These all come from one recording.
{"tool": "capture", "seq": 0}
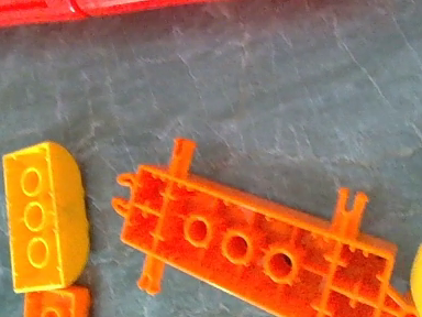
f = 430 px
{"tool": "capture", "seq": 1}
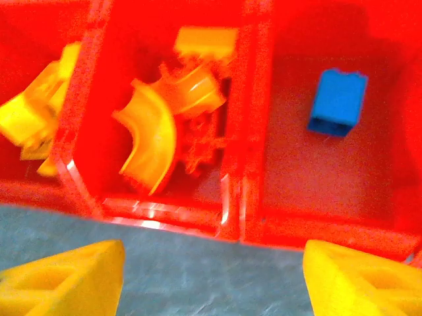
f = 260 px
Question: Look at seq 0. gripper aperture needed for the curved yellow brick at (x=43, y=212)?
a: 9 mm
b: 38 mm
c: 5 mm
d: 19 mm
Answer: b

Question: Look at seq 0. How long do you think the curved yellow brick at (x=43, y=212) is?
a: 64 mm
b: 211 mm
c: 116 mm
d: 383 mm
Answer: a

